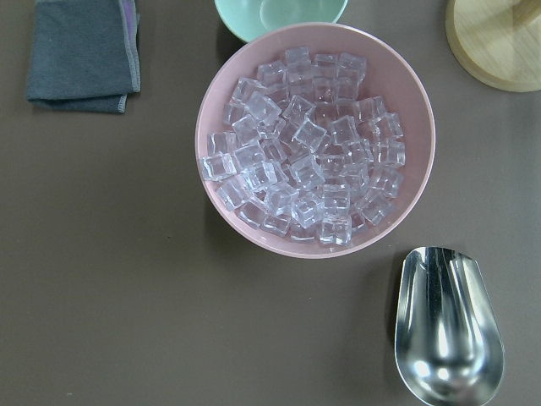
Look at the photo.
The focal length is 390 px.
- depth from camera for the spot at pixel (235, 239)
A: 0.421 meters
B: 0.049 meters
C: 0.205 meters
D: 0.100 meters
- A
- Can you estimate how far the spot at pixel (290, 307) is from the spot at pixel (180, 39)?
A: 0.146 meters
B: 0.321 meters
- B
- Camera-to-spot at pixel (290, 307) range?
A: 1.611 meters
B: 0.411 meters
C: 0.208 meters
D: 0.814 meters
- B
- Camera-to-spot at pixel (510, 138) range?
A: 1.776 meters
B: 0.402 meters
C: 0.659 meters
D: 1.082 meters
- B
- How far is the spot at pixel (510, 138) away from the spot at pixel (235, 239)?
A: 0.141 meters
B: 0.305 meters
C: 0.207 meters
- B
